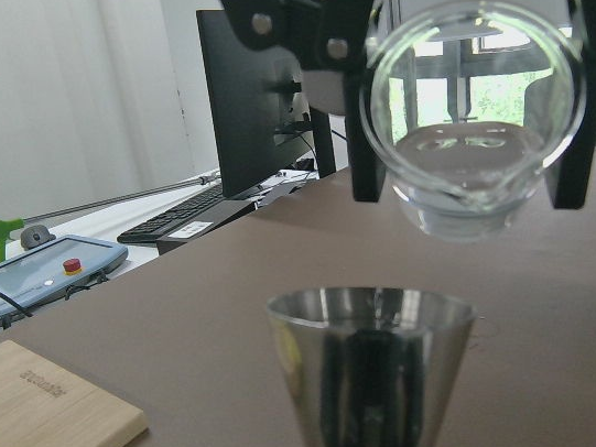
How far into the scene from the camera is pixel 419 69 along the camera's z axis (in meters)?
0.126

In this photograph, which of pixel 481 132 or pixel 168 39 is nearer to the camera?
pixel 481 132

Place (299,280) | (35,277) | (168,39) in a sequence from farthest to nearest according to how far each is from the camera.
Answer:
(168,39) → (35,277) → (299,280)

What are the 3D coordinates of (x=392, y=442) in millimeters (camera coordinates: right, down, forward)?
(20, 45, 106)

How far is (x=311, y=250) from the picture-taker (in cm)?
73.1

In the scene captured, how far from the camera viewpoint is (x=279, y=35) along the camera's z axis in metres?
0.132

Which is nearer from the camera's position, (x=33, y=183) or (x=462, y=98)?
(x=462, y=98)

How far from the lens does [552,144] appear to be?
0.123m

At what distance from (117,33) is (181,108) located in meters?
0.468

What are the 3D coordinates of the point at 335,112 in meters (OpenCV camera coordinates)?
(0.011, -0.031, 0.144)

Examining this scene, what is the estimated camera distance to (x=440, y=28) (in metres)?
0.121

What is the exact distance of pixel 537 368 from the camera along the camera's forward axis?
0.425 m

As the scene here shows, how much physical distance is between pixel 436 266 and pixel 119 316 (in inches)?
15.20

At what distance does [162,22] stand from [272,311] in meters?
2.346

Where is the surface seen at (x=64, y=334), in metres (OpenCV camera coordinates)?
(-0.265, 0.126, 0.596)

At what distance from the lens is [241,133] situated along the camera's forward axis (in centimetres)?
94.4

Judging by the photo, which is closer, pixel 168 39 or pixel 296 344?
pixel 296 344

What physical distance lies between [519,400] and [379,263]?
11.24 inches

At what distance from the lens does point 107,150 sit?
2.667m

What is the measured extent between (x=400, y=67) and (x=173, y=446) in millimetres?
367

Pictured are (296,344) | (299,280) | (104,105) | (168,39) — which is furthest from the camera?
(104,105)

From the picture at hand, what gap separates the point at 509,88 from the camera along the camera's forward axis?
0.398 feet

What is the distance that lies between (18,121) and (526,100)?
2.771 metres
